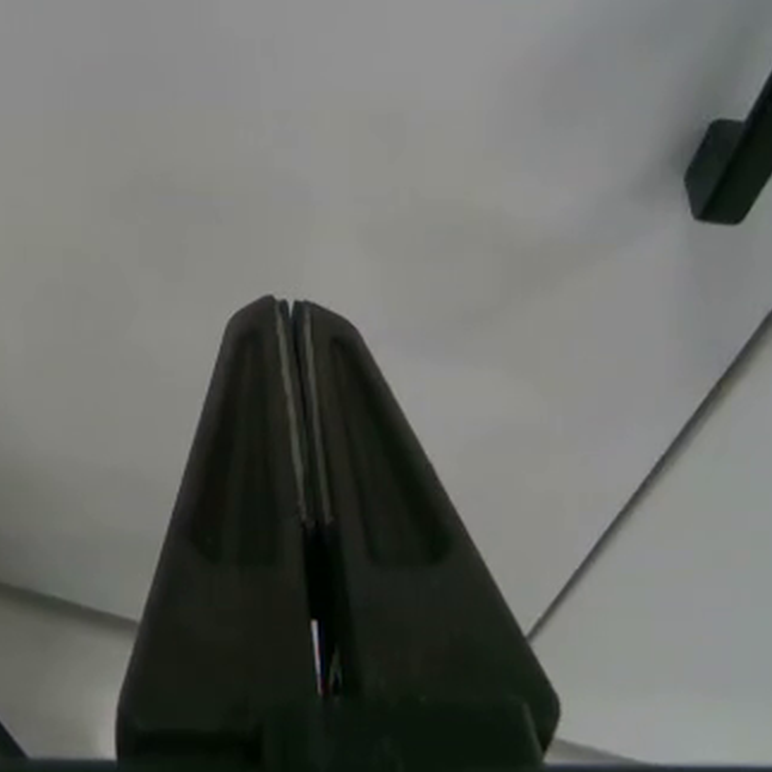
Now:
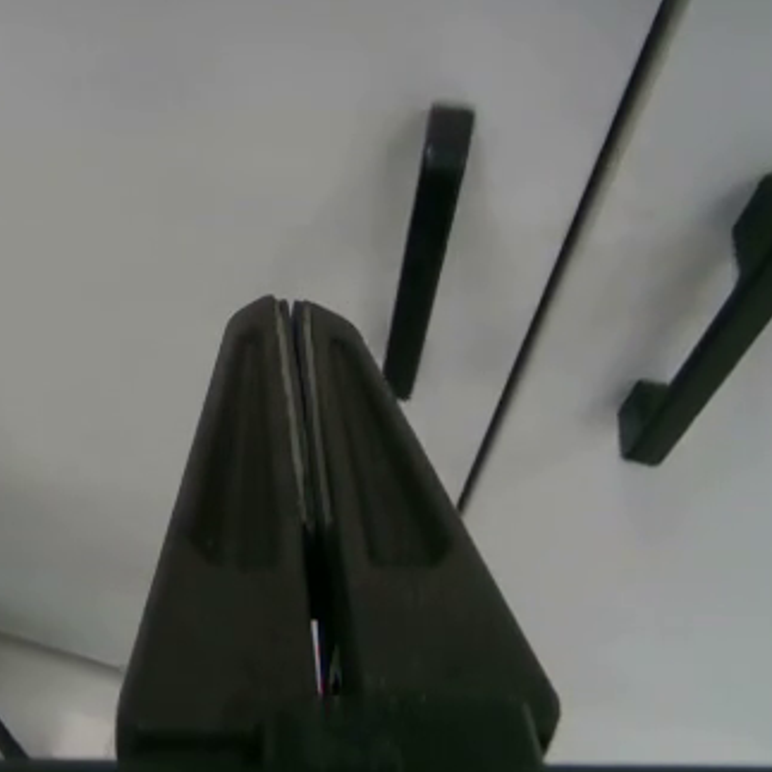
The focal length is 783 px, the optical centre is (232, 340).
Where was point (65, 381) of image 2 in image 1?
[211, 250]
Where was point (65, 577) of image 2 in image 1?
[154, 528]
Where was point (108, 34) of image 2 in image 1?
out of view
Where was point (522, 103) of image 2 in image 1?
out of view
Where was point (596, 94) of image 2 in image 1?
out of view
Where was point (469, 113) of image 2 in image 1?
out of view
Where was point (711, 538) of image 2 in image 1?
out of view
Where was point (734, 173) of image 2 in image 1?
out of view
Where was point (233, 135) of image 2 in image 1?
out of view
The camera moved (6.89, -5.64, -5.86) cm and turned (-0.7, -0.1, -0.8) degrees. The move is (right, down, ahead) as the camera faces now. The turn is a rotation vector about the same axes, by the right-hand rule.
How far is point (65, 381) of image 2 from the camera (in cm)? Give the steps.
In image 1: (211, 250)
Lens distortion: small
Without the rotation = (211, 250) rotated by (0.7, 0.1, 0.8) degrees = (214, 240)
Shift in x = 214 − 65 = 149 px
Pixels from centre = 214 − 232 = -18 px
Depth = (focal length × move right − pixels from centre × move ahead) ÷ shift = (783 × 6.89 − (-18) × (-5.86)) ÷ 149 = (5394.87 − 105.48) ÷ 149 = 5289.39 ÷ 149 = 35.5 cm
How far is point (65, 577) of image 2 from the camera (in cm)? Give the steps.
In image 1: (154, 528)
Lens distortion: small
Without the rotation = (154, 528) rotated by (0.7, 0.1, 0.8) degrees = (153, 517)
Shift in x = 153 − 65 = 88 px
Pixels from centre = 153 − 232 = -79 px
Depth = (focal length × move right − pixels from centre × move ahead) ÷ shift = (783 × 6.89 − (-79) × (-5.86)) ÷ 88 = (5394.87 − 462.94) ÷ 88 = 4931.93 ÷ 88 = 56.0 cm
